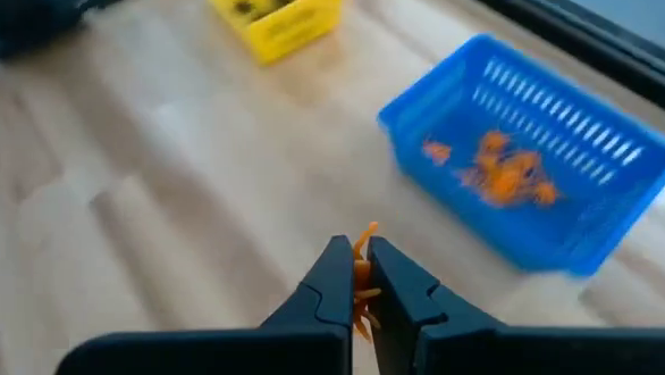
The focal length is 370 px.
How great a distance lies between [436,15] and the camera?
37.1 centimetres

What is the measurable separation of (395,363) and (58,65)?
44.8 centimetres

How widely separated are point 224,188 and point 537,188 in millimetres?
237

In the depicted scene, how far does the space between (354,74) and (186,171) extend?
17.1 centimetres

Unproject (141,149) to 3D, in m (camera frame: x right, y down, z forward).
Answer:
(-0.166, -0.033, 0.317)

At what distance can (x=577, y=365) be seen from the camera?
3.5 cm

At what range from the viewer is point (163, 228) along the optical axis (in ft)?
0.922

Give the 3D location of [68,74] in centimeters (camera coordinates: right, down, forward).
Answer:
(-26.4, -11.3, 36.5)

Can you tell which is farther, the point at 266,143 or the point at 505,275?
the point at 266,143

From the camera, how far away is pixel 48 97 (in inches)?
13.90

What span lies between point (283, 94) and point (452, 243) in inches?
7.63

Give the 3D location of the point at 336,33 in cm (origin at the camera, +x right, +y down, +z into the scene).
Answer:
(0.4, -15.3, 36.8)

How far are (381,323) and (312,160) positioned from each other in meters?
0.227

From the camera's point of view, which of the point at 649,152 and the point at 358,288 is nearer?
the point at 358,288

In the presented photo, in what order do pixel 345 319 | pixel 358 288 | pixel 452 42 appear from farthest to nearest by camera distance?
1. pixel 452 42
2. pixel 358 288
3. pixel 345 319

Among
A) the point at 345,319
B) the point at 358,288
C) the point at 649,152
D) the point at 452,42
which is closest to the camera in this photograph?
the point at 345,319

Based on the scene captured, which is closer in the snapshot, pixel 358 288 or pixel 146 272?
pixel 358 288

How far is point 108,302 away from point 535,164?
32.7cm

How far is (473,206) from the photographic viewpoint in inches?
9.23

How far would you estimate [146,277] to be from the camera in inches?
10.38

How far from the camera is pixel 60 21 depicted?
0.378 metres

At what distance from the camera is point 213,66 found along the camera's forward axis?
14.09 inches

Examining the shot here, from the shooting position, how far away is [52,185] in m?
0.306
